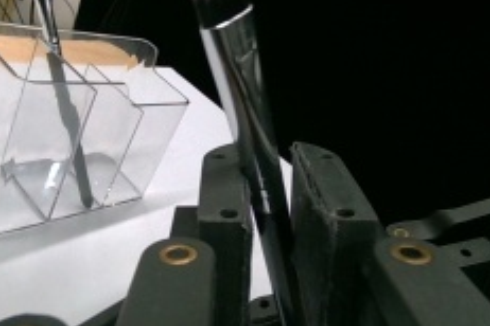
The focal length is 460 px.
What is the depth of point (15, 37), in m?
0.249
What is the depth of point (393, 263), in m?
0.069
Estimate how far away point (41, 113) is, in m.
0.220
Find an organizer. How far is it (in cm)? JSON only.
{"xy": [62, 121], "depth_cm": 23.3}
